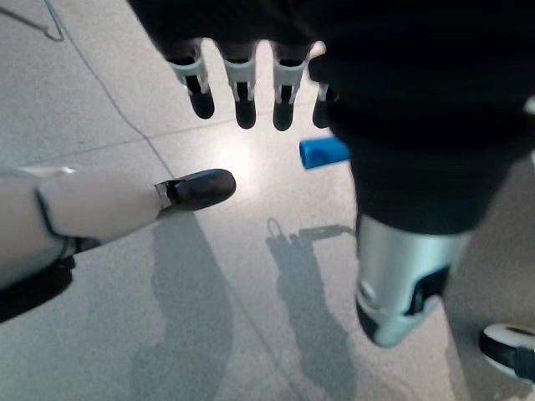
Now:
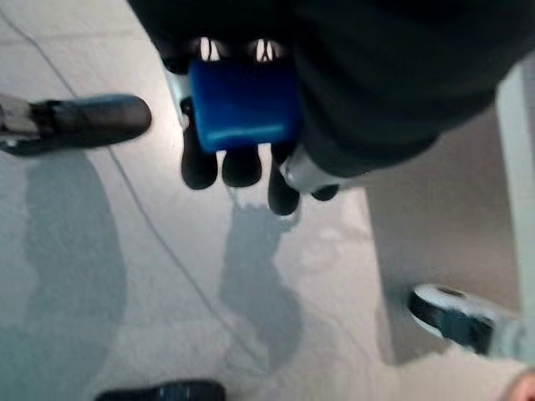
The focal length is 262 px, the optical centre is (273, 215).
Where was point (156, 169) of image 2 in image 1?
[241, 224]
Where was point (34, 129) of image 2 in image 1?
[162, 203]
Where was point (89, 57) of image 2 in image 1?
[192, 143]
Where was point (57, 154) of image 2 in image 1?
[170, 216]
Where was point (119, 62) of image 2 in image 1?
[212, 144]
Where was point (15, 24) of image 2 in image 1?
[140, 124]
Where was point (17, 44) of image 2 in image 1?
[142, 138]
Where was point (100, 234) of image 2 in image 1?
[200, 278]
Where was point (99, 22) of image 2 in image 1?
[198, 117]
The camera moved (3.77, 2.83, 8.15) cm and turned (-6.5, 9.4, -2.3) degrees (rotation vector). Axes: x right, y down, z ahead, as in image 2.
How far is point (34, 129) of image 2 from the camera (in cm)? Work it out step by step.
Match in image 1: (162, 203)
Lens distortion: small
Corrected for the turn = (162, 203) rotated by (6.5, -9.4, 2.3) degrees = (106, 165)
Disparity in x = 106 − 34 = 72 px
Pixels from centre = 106 − 273 = -167 px
Depth = (focal length × move right − pixels from centre × move ahead) ÷ disparity = (262 × 3.77 − (-167) × 8.15) ÷ 72 = (987.74 − (-1361.05)) ÷ 72 = 2348.79 ÷ 72 = 32.6 cm
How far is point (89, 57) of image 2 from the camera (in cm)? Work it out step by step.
Match in image 1: (192, 143)
Lens distortion: small
Corrected for the turn = (192, 143) rotated by (6.5, -9.4, 2.3) degrees = (141, 99)
Disparity in x = 141 − 89 = 52 px
Pixels from centre = 141 − 273 = -132 px
Depth = (focal length × move right − pixels from centre × move ahead) ÷ disparity = (262 × 3.77 − (-132) × 8.15) ÷ 52 = (987.74 − (-1075.8)) ÷ 52 = 2063.54 ÷ 52 = 39.7 cm
